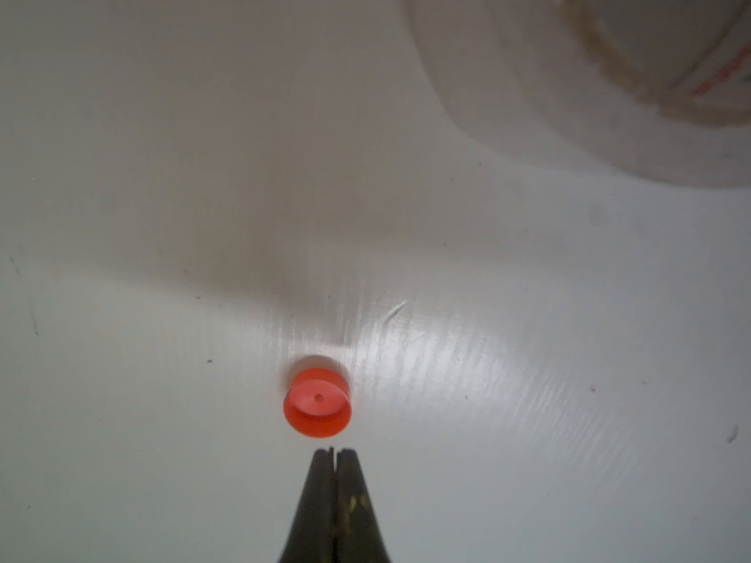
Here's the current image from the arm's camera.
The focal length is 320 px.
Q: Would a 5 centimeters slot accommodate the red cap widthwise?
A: Yes
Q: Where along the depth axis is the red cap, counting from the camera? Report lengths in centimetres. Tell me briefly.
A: Its depth is about 13.0 centimeters.
